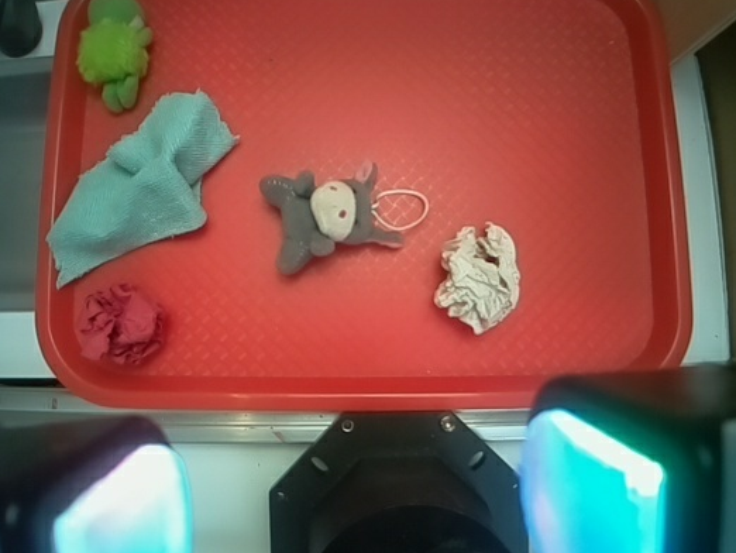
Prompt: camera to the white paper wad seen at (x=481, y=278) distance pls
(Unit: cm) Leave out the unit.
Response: 28

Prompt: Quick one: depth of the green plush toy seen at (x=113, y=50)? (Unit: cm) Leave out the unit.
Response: 28

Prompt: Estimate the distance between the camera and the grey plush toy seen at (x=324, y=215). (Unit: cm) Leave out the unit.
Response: 25

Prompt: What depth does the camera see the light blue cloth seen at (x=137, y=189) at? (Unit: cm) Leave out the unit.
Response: 26

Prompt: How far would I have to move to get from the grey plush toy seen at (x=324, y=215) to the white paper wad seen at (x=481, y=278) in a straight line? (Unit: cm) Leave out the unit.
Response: 10

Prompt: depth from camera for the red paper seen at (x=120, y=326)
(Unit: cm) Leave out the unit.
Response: 26

